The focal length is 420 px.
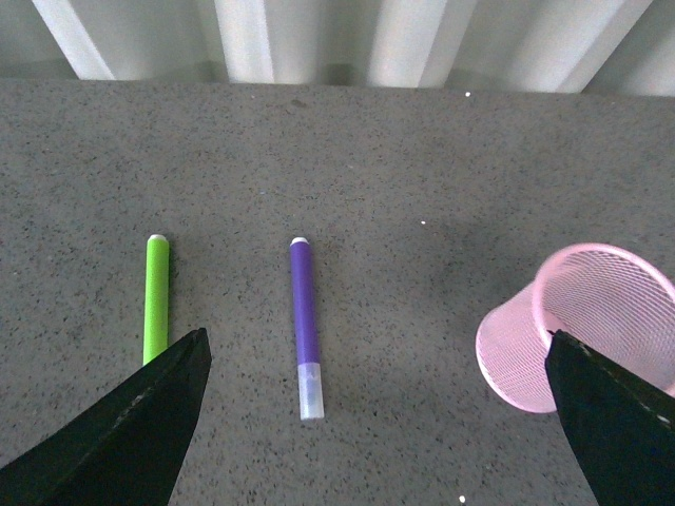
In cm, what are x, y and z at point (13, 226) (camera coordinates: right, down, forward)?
(-25.1, -2.5, 32.2)

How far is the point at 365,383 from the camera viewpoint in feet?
0.959

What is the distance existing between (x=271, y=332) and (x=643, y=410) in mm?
253

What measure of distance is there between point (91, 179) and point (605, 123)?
499mm

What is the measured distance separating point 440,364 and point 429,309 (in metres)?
0.042

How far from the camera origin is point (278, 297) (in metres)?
0.316

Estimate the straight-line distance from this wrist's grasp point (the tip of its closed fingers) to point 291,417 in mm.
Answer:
199

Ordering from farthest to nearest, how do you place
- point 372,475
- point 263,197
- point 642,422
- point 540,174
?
point 540,174 → point 263,197 → point 372,475 → point 642,422

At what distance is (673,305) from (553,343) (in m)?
0.184

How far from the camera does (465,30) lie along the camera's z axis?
0.391 meters

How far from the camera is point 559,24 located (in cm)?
39.2

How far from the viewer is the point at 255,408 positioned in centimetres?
27.8

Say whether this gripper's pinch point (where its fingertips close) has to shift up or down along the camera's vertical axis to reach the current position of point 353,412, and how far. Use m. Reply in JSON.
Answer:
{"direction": "down", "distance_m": 0.082}

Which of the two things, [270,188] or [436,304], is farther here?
[270,188]

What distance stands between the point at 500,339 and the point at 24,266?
1.121 ft

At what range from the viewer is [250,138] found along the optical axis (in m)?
0.383

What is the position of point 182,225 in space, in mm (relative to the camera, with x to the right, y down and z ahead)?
(-124, -27, 336)

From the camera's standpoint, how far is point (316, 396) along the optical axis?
276mm

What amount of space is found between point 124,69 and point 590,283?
426mm

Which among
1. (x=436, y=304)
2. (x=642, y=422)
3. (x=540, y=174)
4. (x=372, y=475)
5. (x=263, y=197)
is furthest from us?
(x=540, y=174)

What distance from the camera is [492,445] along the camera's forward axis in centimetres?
28.1

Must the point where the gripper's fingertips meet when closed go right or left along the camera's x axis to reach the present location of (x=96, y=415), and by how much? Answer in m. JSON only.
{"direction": "left", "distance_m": 0.049}

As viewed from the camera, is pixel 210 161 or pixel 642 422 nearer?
pixel 642 422

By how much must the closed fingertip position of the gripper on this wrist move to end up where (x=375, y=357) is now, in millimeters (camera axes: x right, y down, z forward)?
(19, 49, 200)

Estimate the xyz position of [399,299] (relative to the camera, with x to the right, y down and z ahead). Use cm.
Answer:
(4.7, 3.1, 32.4)

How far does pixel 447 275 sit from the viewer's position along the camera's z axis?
336 mm

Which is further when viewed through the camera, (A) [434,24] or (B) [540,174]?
(B) [540,174]
